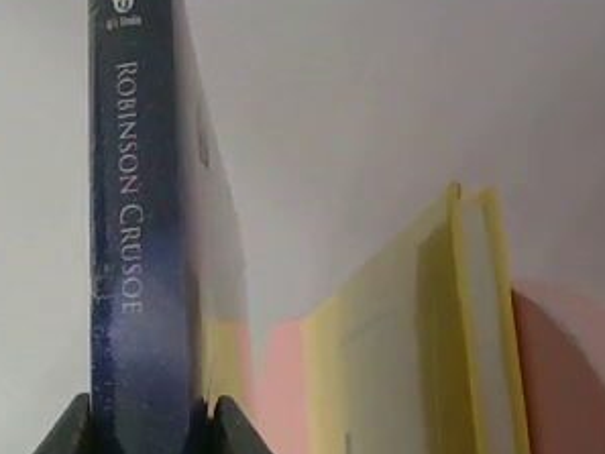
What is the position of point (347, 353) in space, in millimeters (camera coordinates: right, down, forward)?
(15, 43, 274)

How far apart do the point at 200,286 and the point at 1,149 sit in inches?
14.79

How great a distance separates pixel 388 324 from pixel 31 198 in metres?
0.32

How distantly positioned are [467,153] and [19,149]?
0.930ft

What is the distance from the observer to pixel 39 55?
448 mm

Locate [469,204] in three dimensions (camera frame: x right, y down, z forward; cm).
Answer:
(4.0, -0.5, 20.4)

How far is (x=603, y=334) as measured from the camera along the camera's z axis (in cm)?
17.6

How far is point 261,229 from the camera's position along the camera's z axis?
1.754 ft

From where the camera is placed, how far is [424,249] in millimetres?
217

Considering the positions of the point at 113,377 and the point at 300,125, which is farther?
the point at 300,125

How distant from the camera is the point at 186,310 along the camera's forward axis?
0.425ft

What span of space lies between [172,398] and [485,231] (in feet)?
0.35

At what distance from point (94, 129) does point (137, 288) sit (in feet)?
0.10

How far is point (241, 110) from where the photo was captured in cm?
49.0

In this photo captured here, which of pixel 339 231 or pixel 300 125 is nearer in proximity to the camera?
pixel 300 125

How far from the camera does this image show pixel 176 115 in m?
0.14

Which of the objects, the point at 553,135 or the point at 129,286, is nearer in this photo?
the point at 129,286

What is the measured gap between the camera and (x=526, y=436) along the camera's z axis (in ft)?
0.61

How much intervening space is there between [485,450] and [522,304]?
3.5cm

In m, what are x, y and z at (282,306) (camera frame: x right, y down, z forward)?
(-0.015, 0.057, 0.570)

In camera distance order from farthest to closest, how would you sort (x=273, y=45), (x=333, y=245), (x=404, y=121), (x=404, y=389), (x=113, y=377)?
(x=333, y=245) > (x=404, y=121) > (x=273, y=45) > (x=404, y=389) > (x=113, y=377)

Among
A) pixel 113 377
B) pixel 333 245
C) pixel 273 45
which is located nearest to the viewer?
pixel 113 377

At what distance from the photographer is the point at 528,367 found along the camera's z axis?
7.47 inches
